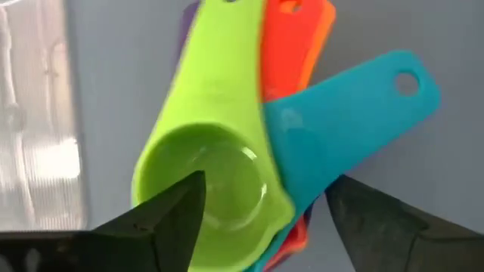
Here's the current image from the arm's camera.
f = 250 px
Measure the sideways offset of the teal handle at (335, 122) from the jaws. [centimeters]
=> Right: 2.8 centimeters
